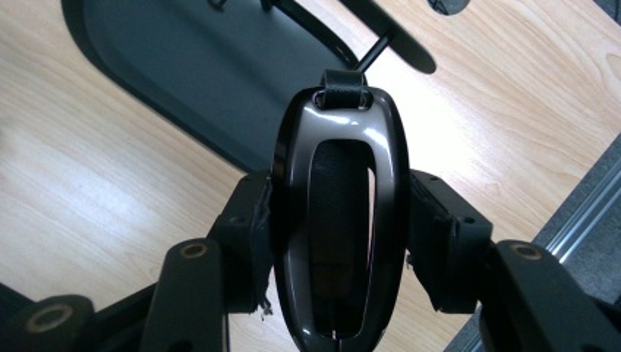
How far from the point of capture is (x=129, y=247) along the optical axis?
0.335 m

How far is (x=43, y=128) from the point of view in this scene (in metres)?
0.312

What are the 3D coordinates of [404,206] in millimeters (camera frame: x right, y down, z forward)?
(25, 8, 85)

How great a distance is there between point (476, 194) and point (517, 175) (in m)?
0.051

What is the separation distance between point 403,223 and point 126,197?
1.059 feet

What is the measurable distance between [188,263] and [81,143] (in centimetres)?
33.1

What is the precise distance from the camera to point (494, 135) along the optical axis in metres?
0.343

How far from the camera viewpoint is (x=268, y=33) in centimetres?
31.1

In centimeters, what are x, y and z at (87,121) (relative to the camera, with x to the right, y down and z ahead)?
(-22.1, -5.4, 31.3)

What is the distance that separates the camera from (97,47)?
0.304m

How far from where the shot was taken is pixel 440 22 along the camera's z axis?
0.321 meters

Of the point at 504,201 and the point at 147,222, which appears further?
the point at 504,201

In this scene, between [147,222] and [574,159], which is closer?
[147,222]

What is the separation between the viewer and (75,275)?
1.101ft

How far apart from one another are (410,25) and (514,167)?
0.630 feet

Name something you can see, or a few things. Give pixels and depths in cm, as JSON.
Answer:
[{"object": "glossy dark oval key fob", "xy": [340, 220], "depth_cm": 8.5}, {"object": "dark tray", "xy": [182, 66], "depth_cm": 31.1}]

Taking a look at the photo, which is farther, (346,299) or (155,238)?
(155,238)

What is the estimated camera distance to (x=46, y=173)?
31.8cm
